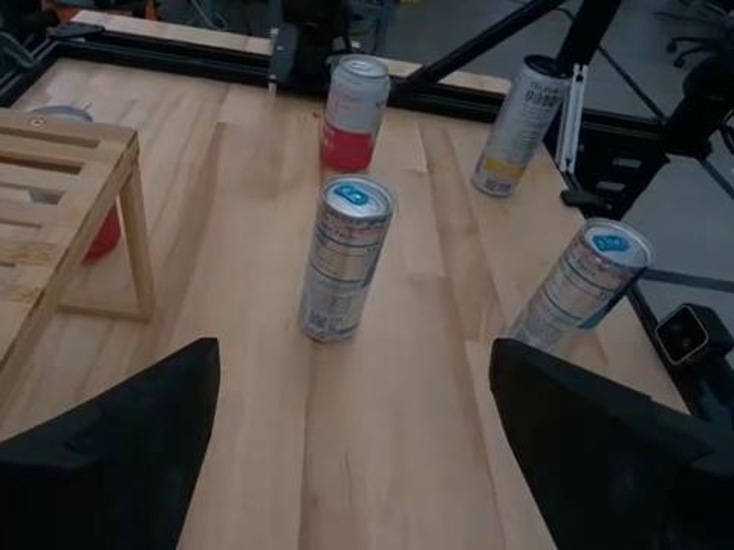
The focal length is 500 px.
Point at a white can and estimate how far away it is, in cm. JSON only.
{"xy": [609, 254], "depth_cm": 34.6}
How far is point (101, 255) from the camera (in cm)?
45.3
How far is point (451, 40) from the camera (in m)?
3.386
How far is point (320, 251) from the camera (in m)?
0.362
